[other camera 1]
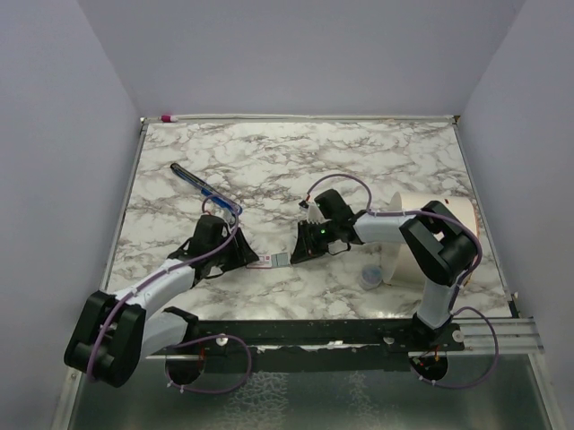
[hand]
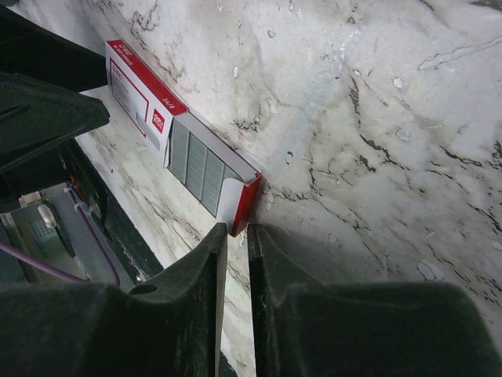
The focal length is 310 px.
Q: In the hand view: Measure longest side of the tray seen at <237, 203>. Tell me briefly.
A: 5.8 centimeters.
